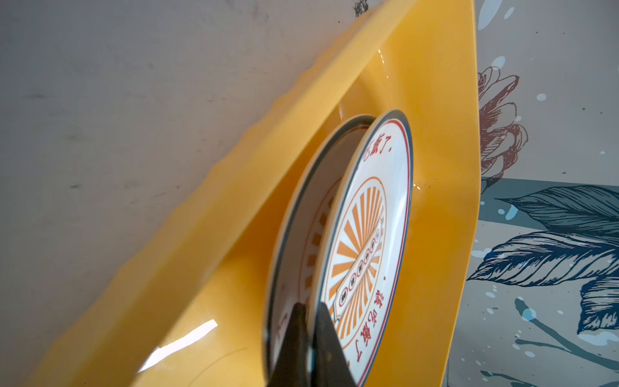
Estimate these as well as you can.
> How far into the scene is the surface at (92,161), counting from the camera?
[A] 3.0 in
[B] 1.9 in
A
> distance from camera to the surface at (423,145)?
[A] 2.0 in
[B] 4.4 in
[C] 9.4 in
C
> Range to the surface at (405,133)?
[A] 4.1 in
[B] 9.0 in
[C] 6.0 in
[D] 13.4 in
C
